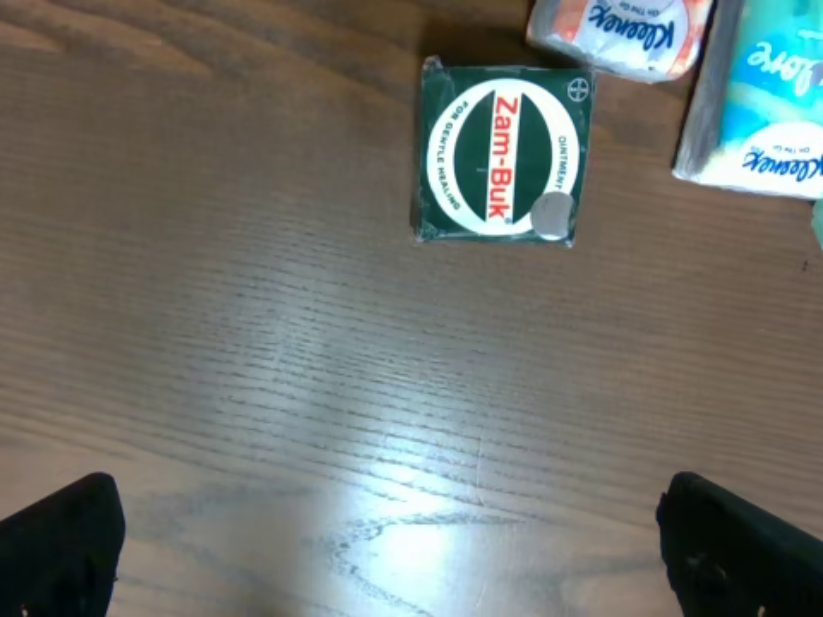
**Question:** Operator question: is the square dark-green Zam-Buk ointment box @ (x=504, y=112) to the gripper's left in this view?
**Answer:** No

**Question:** Are my fingertips within 39 cm of the snack bag @ (x=638, y=36)?
**Answer:** Yes

**Question:** Along the approach direction, how far is the square dark-green Zam-Buk ointment box past the fingertips? Tell me briefly.
**Answer:** Looks like 13.8 cm.

**Question:** Up or down from the gripper's aim in the wrist cam: how far to the square dark-green Zam-Buk ointment box? Tell me briefly.
**Answer:** Jog 4.8 cm up.

